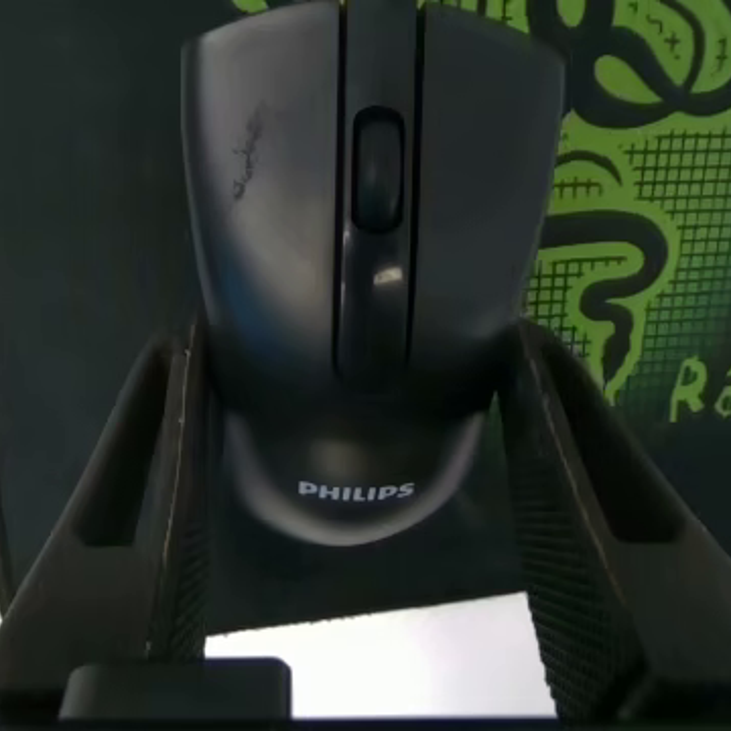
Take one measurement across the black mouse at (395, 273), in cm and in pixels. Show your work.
True size: about 5.2 cm
Endpoints: (200, 273), (526, 273)
Size in the image = 526 - 200 = 326 px
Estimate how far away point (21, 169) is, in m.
0.137
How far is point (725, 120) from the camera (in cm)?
16.1
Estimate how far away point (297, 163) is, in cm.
9.4
